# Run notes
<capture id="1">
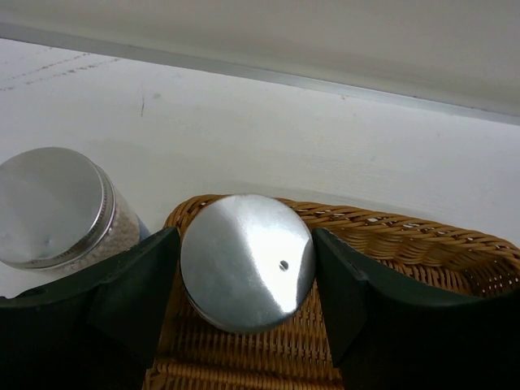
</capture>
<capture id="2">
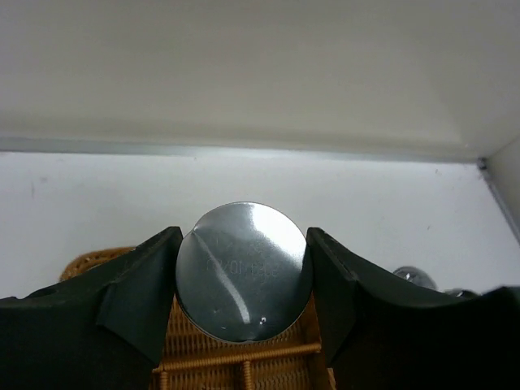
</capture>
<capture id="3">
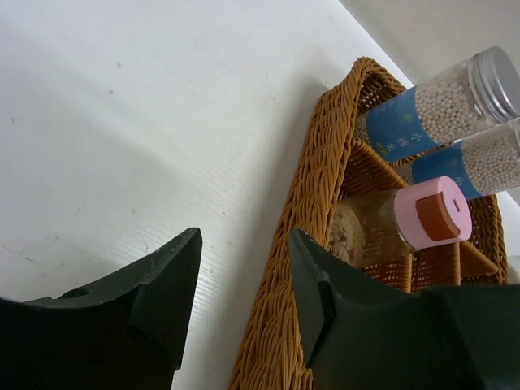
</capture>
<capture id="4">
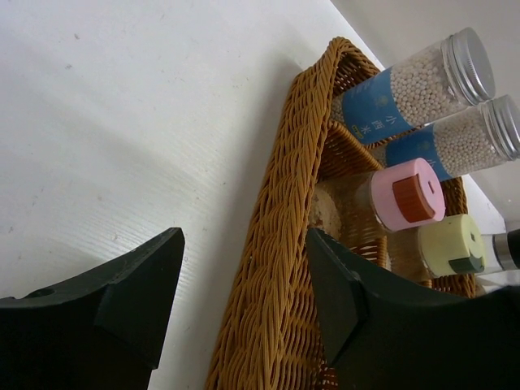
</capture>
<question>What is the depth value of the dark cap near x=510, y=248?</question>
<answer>That's 40.2 centimetres.</answer>
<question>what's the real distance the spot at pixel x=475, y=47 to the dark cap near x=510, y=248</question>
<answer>About 29.0 centimetres.</answer>
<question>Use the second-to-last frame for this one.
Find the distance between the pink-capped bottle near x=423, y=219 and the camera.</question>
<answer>It's about 21.3 centimetres away.</answer>
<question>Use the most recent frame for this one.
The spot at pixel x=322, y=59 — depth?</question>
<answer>It's roughly 29.9 centimetres from the lens.</answer>
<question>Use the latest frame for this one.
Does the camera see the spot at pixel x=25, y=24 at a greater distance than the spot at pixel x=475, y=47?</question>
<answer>No.</answer>
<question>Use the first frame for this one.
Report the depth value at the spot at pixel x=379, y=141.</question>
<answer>Looks like 35.2 centimetres.</answer>
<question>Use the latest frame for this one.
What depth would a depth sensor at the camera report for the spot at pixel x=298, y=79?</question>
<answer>Around 33.1 centimetres.</answer>
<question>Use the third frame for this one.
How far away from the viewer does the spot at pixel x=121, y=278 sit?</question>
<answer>It's roughly 8.7 centimetres from the lens.</answer>
